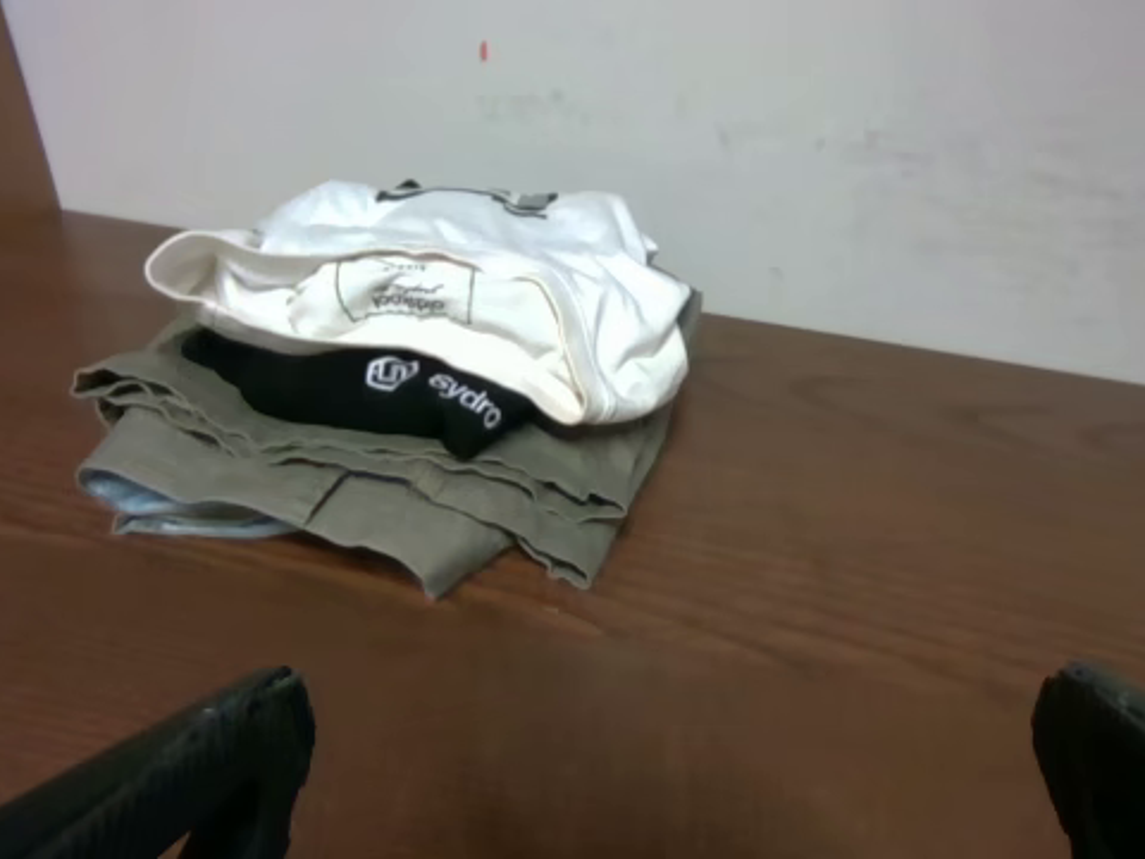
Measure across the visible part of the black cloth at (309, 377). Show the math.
True span: about 15.2 cm
Endpoints: (183, 351), (521, 423)
Span in the image = sqrt((521 - 183)^2 + (423 - 351)^2) = 346 px
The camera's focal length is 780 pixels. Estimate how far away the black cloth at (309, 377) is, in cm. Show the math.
Distance from the camera = focal length * true span / span in the image = 780 * 15.2 / 346 = 34.3 cm
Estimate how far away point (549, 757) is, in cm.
26.7
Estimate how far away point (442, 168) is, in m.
0.580
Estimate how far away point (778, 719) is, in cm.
29.4
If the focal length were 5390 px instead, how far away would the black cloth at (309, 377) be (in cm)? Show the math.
Distance from the camera = focal length * true span / span in the image = 5390 * 15.2 / 346 = 236.8 cm
